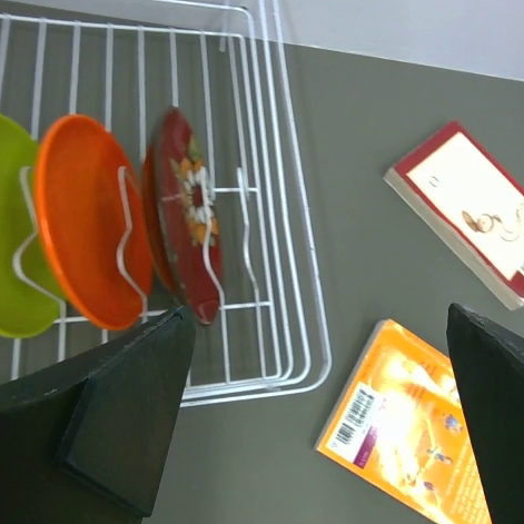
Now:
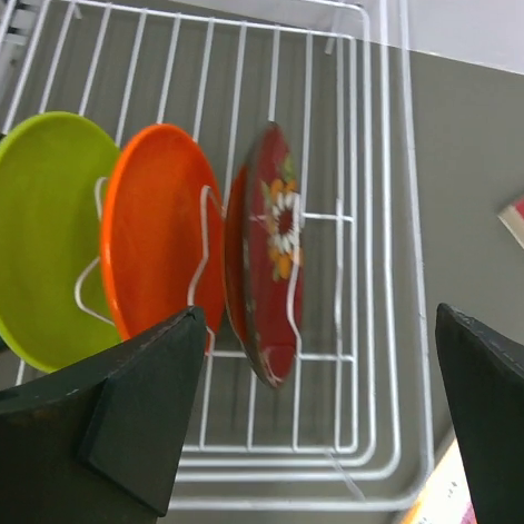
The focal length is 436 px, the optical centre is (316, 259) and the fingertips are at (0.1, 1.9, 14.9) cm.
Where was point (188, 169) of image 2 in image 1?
[103, 153]
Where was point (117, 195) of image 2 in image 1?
[43, 181]
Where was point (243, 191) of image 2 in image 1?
[152, 166]
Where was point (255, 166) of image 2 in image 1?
[161, 146]
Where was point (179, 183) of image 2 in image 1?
[97, 166]
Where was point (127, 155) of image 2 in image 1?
[46, 145]
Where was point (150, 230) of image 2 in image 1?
[76, 208]
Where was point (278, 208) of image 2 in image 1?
[189, 183]
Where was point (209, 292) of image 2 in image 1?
[137, 258]
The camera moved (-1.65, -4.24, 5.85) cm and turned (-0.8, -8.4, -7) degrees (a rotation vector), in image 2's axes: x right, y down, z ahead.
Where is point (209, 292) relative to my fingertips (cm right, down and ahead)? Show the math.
In image 1: (137, 258)
Lens distortion: small
With the camera's turn undone = (137, 258) rotated by (0.8, 8.4, 7) degrees = (209, 235)
Disparity in y = 235 - 292 = -57 px
Pixels from centre = 235 - 259 = -24 px
Depth = (focal length * move down - pixels from centre * move ahead) / disparity = (436 * (-4.24) - (-24) * 5.85) / (-57) = (-1848.64 - (-140.4)) / (-57) = -1708.24 / (-57) = 30.0 cm
Right of the camera = (x - centre x) * depth / focal length = (209 - 316) * 30.0 / 436 = -7.4 cm
Down from the camera = (y - centre y) * depth / focal length = (292 - 259) * 30.0 / 436 = 2.3 cm
From the fingertips = (right, down, depth) - fingertips = (-7.4, 2.3, 30.0) - (0.1, 1.9, 14.9) = (-7.5, 0.4, 15.1) cm
Between the fingers? no
